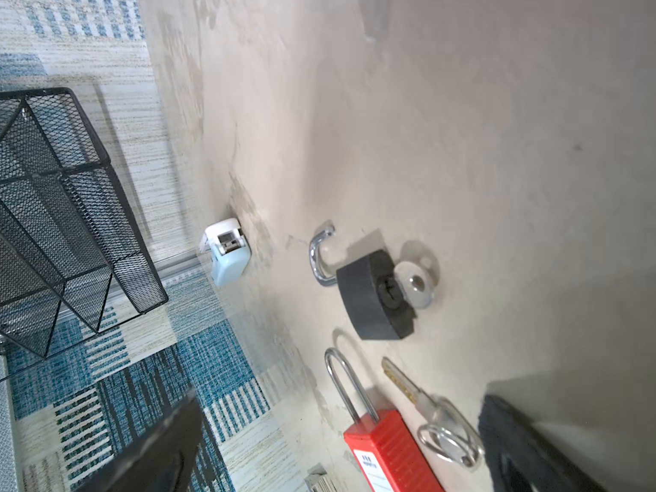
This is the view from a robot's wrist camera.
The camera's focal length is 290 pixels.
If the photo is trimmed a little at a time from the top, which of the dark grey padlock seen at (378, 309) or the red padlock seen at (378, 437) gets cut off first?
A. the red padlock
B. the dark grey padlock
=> B.
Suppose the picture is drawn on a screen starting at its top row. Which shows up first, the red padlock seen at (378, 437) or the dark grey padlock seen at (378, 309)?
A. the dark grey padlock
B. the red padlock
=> A.
